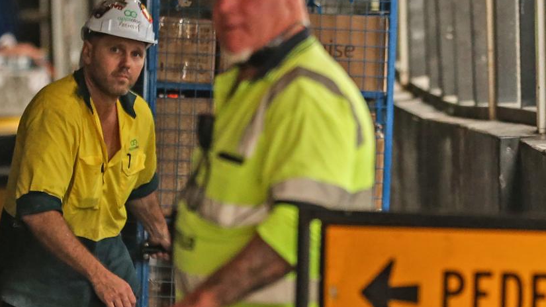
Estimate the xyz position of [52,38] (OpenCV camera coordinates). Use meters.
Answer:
(-5.41, -2.83, 32.97)

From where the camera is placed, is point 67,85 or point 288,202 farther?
point 67,85

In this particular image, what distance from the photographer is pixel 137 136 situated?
19.0 ft

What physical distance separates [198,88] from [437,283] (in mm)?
3121

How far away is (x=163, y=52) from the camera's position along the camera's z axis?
637 cm

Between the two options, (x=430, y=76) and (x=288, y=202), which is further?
(x=430, y=76)

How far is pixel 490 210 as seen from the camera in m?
8.16

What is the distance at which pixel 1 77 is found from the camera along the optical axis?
33.8 meters

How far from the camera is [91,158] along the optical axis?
5.45 metres

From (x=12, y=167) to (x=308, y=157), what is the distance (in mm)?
2533

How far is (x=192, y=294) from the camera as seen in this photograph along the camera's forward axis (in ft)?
11.5

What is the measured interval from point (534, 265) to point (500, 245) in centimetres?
10

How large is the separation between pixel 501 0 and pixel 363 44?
3.36 meters

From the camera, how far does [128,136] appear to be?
5711 millimetres

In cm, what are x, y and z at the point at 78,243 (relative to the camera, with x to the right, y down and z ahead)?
(-75, 35, 522)

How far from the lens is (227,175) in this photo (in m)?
3.58

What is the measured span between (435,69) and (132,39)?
883cm

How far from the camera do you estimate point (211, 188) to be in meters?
3.65

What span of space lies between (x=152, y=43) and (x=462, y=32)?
6.45 metres

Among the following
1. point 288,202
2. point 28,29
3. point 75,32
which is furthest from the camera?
point 28,29

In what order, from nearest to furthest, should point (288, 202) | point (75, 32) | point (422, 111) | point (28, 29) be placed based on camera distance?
point (288, 202) < point (422, 111) < point (75, 32) < point (28, 29)

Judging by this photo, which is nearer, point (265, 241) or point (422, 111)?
point (265, 241)

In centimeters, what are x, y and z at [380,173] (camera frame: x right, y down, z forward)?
(51, 10, 640)
